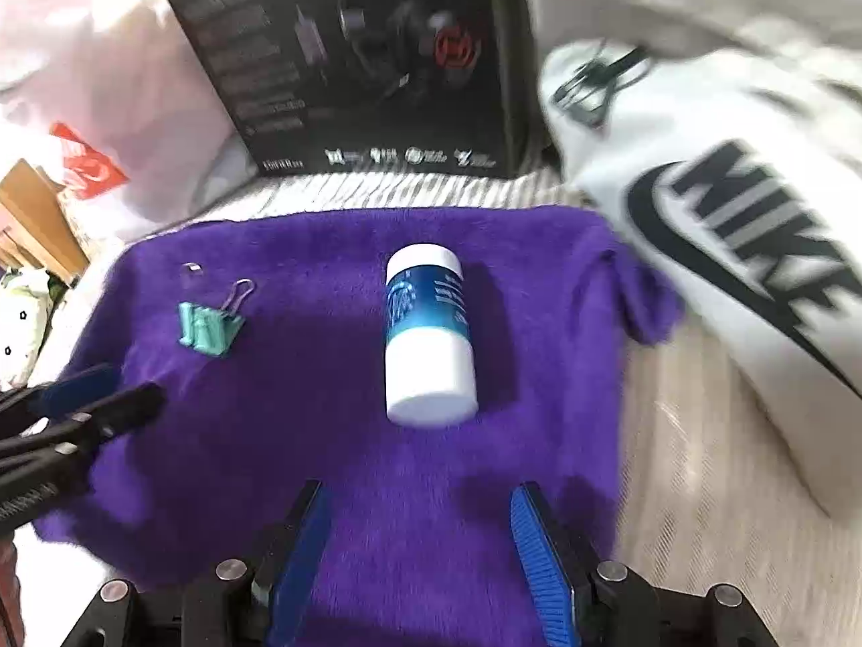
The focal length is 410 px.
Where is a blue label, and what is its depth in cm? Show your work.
Location: (421, 293)
Endpoints: (387, 304), (463, 301)
Apparent size = √((463 - 387)² + (304 - 301)²) = 76 px
Physical size ≈ 3.2 cm
Distance from the camera = focal length · physical size / apparent size = 410 · 3.2 / 76 = 17.3 cm
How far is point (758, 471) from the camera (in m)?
0.142
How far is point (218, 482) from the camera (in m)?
0.188
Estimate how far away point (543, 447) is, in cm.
16.5
